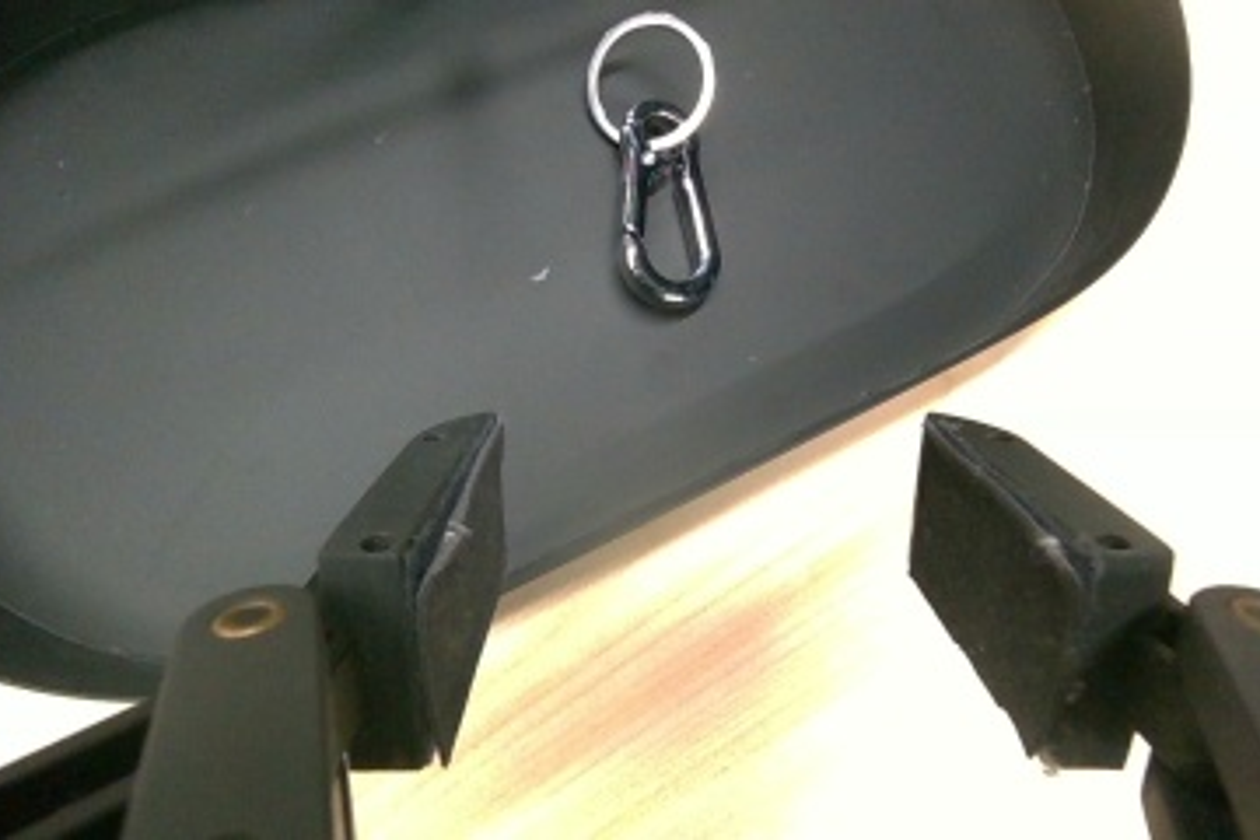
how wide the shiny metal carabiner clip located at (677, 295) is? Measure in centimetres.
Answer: 1.9 centimetres
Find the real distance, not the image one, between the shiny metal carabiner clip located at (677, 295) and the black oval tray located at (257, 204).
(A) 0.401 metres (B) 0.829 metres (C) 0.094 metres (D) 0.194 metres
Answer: (C)
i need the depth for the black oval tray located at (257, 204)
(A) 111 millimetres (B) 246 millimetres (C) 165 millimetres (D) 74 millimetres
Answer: (C)
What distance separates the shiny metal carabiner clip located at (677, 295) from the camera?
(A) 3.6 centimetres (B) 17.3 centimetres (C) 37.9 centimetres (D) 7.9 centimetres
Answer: (B)
